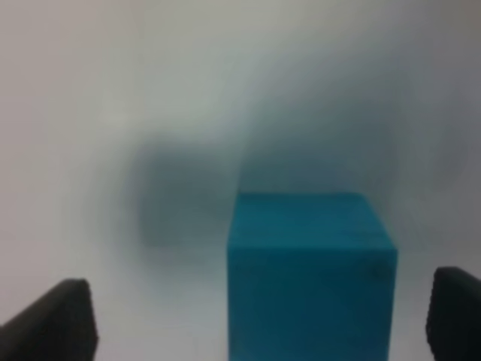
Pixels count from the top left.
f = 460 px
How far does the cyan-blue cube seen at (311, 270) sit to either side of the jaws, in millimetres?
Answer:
Right 14 millimetres
